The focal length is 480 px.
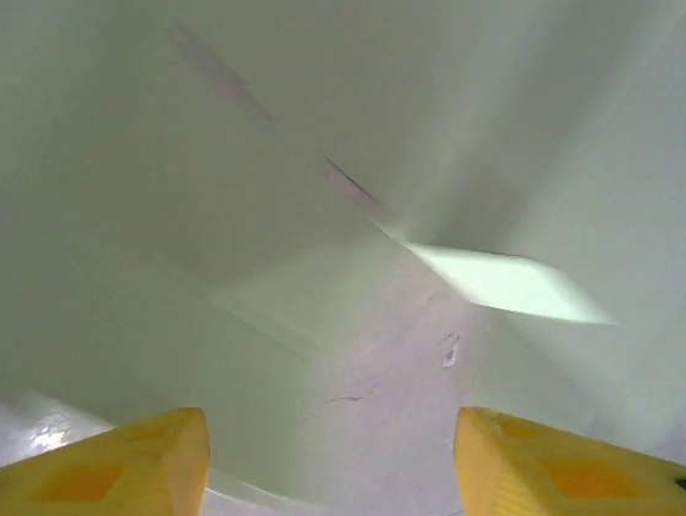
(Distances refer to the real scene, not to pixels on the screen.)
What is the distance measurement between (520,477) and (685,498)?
0.063 feet

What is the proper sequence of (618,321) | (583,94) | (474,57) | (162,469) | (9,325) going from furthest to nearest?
1. (618,321)
2. (583,94)
3. (474,57)
4. (9,325)
5. (162,469)

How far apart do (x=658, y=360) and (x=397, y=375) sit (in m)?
0.15

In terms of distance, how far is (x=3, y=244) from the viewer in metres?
0.10

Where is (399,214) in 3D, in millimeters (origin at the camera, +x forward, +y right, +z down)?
(145, 17, -13)

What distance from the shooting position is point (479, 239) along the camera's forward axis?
0.531 feet

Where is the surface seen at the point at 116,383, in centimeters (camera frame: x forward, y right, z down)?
(12.0, -5.8, 3.2)

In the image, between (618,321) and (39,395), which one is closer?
(39,395)

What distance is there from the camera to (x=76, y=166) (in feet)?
0.34

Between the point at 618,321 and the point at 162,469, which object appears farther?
the point at 618,321

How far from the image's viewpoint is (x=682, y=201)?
0.677ft

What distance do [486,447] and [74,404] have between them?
99mm

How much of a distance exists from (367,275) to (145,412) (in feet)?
0.24

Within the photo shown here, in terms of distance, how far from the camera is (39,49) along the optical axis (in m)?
0.10

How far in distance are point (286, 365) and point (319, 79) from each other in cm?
8.1

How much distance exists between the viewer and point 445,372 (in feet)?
0.56

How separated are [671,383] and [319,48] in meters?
0.23

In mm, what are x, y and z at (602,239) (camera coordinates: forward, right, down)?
(189, 101, -7)

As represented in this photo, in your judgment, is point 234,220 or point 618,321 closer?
point 234,220

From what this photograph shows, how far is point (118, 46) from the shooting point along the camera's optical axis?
10.3 cm

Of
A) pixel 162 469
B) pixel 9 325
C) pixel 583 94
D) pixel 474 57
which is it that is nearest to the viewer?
pixel 162 469

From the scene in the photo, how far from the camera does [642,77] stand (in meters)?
0.18

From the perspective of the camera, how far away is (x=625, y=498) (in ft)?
0.20
